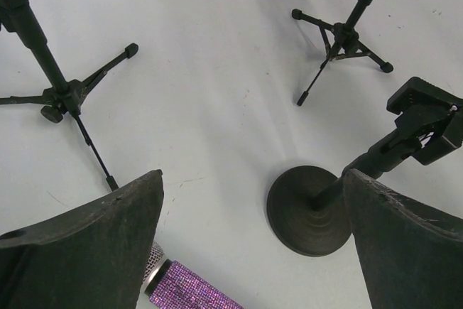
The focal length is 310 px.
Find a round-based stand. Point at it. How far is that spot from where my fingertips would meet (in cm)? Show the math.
Where the fingertips would meet: at (253, 178), depth ≈ 14.9 cm
Round-based stand: at (311, 231), depth ≈ 34.8 cm
Forward = object depth − fingertip depth = 34.8 − 14.9 = 19.9 cm
Right of the fingertips ≈ 6.4 cm
Down from the fingertips ≈ 8.6 cm
Straight-line distance = √(forward² + right² + down²) = √(19.9² + 6.4² + 8.6²) = 22.6 cm
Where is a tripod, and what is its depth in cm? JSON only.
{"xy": [10, 13], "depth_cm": 23.5}
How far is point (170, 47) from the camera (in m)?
0.449
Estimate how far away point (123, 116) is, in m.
0.381
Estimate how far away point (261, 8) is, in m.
0.534
